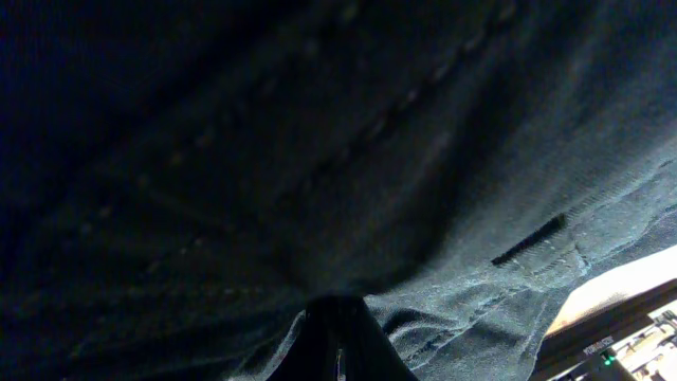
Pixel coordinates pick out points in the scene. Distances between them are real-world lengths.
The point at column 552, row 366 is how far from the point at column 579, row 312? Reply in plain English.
roughly 0.057 metres
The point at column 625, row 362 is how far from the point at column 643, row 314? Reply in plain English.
roughly 0.063 metres
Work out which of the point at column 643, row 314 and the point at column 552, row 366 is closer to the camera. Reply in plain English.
Should be the point at column 552, row 366.
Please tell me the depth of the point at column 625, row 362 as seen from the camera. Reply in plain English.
0.328 metres, roughly.
